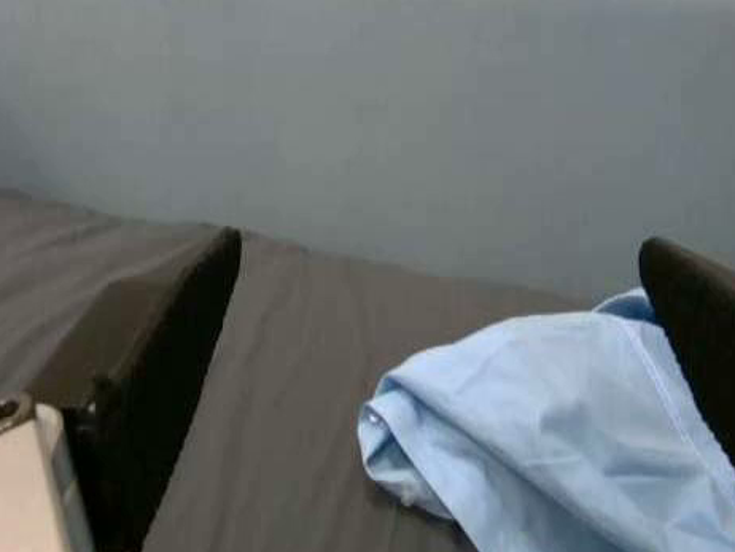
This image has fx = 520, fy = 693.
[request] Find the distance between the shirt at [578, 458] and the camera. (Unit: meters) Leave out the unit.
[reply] 0.370
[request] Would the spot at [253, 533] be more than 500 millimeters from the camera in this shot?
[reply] Nope
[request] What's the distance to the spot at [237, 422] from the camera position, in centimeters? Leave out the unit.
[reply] 48.8
